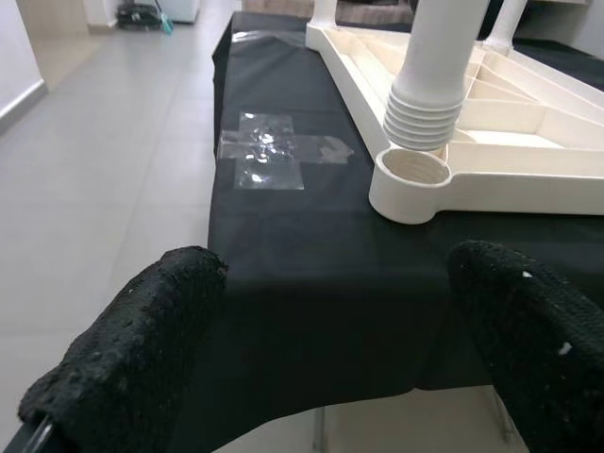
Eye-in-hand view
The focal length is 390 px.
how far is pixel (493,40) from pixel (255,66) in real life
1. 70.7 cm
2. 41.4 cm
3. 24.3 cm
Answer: 2
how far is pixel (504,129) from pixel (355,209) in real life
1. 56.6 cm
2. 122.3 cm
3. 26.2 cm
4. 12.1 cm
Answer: 3
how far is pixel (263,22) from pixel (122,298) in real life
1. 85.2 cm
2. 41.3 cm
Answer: 1
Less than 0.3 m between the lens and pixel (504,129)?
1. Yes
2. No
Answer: 2
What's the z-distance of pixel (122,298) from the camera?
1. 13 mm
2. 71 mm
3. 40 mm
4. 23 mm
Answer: 2
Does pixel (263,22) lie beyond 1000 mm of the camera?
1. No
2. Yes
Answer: 1
